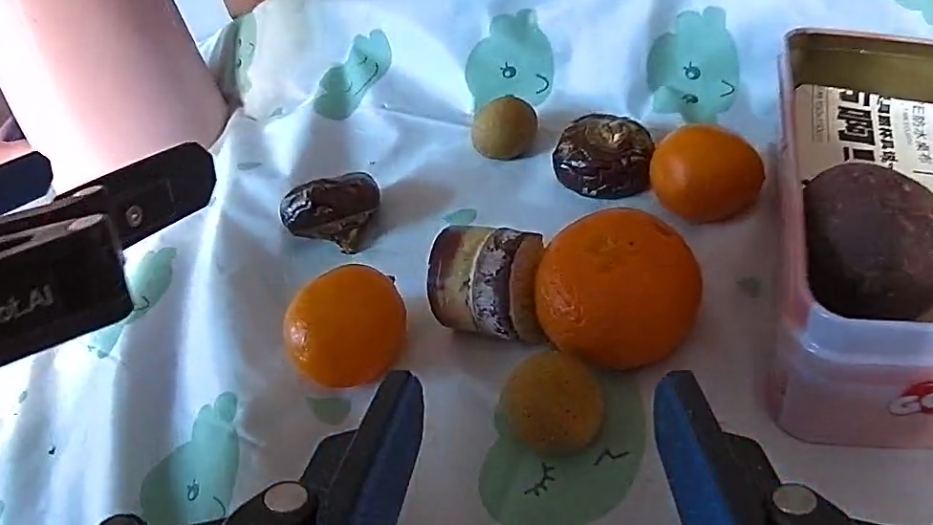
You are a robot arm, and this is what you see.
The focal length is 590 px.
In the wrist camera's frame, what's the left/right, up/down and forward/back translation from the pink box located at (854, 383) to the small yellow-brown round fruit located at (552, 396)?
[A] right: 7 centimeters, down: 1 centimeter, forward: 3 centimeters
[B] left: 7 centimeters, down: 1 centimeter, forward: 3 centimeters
B
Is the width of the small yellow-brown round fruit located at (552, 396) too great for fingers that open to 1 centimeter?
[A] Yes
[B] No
A
